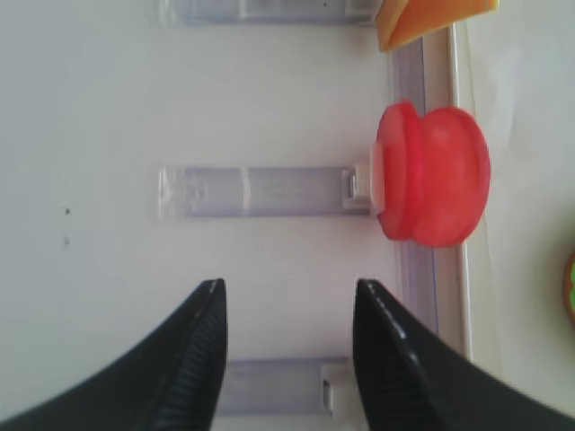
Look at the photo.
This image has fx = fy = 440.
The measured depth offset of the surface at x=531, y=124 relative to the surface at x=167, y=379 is 24.6 centimeters.
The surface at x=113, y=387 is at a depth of 6.8 centimeters.
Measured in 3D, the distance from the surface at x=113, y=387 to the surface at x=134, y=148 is 25.5 centimeters.
